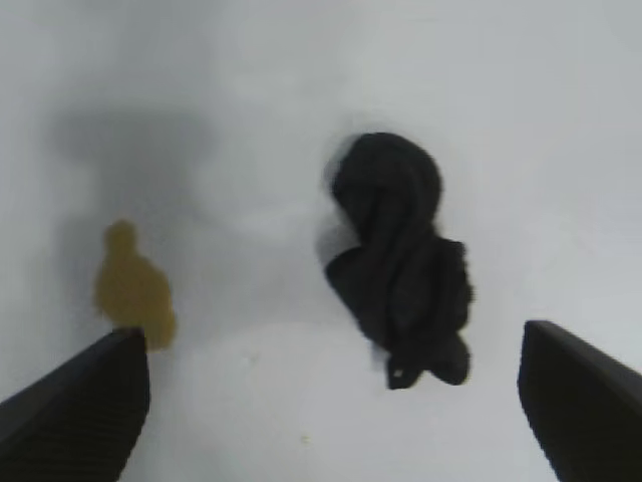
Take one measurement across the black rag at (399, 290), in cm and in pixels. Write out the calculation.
Physical span ≈ 12.1 cm
Edges: (372, 134), (416, 380)
Span in pixels = √((416 - 372)² + (380 - 134)²) = 250 px
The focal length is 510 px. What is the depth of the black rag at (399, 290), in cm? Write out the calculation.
Depth = focal length × physical span / span in pixels = 510 × 12.1 / 250 = 24.7 cm
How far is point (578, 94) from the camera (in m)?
0.27
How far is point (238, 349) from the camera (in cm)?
28.1
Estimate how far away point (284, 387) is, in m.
0.28
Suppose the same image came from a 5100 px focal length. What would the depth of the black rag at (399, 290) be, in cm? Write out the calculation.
Depth = focal length × physical span / span in pixels = 5100 × 12.1 / 250 = 246.8 cm
